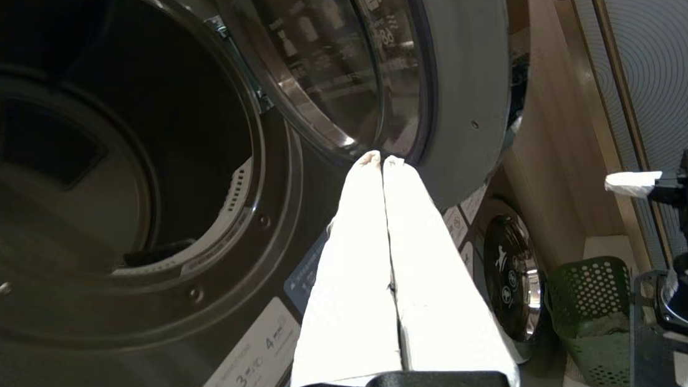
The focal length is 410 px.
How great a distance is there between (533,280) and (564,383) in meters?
0.424

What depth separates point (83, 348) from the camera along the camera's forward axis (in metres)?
0.436

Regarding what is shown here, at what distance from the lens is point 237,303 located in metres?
0.590

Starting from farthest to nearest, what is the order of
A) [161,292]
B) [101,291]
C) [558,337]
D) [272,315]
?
[558,337] > [272,315] > [161,292] > [101,291]

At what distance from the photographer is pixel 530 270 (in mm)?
1491

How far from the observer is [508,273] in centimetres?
134.2

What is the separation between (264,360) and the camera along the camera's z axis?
0.591 m

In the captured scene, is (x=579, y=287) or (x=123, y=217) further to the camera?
(x=579, y=287)

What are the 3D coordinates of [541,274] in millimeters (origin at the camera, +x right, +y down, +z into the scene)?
(724, 295, 1490)

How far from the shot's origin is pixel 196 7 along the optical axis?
0.639 metres

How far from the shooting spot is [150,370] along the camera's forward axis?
0.478 meters

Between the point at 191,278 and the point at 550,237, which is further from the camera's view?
the point at 550,237

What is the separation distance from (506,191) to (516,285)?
32.9 cm

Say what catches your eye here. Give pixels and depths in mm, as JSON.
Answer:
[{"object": "laundry basket", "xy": [590, 316], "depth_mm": 1691}]

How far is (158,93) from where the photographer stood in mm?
592

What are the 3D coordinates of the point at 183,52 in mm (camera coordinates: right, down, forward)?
(-243, -214, 620)

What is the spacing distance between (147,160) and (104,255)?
5.67 inches

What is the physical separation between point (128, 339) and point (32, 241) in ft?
0.489
